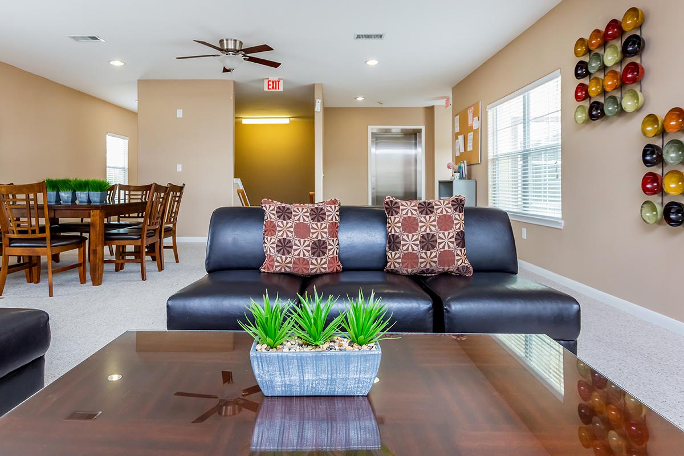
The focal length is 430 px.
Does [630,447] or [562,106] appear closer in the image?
[630,447]

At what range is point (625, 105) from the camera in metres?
2.98

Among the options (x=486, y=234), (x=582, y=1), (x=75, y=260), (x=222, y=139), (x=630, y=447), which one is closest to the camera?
(x=630, y=447)

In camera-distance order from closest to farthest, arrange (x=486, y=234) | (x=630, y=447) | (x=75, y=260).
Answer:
(x=630, y=447), (x=486, y=234), (x=75, y=260)

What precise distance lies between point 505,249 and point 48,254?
3.52 m

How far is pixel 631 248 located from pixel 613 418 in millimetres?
2663

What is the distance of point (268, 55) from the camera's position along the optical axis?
18.4 feet

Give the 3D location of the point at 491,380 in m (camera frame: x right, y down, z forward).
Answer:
(0.37, 0.38, 1.06)

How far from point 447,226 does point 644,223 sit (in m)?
1.61

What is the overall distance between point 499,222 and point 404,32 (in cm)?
316

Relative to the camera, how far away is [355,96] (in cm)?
782

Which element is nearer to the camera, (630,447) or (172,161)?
(630,447)

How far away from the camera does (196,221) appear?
7.01 m

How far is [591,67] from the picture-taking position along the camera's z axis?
11.0ft

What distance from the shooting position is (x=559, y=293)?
188cm

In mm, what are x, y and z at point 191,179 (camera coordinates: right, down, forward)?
(-2436, -781, 6922)

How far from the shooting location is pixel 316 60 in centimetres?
577

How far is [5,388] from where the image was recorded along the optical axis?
53.7 inches

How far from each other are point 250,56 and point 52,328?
395cm

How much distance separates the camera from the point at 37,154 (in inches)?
255

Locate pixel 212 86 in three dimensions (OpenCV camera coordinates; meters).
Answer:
(-2.07, -2.27, 6.85)

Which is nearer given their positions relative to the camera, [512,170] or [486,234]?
[486,234]

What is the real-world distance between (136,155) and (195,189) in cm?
348
